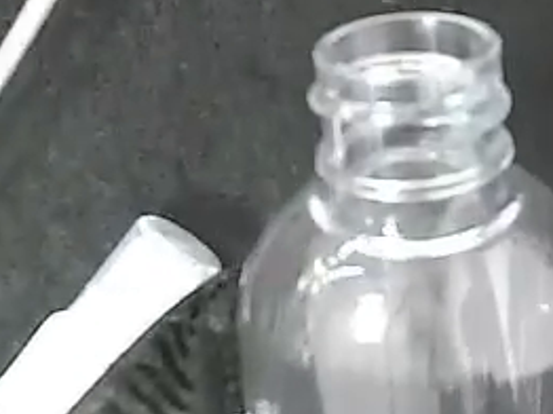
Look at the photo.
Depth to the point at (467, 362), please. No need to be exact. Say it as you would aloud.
eleven centimetres
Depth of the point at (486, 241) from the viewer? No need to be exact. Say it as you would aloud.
eleven centimetres
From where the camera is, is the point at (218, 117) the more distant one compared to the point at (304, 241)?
yes
